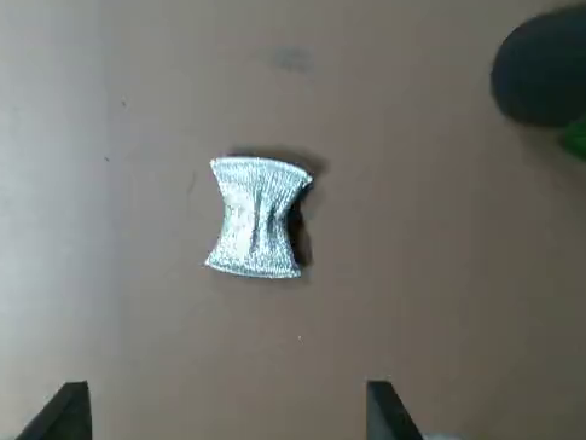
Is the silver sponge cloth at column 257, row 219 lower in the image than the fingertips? no
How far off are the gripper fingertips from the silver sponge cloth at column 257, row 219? ~29.6 centimetres
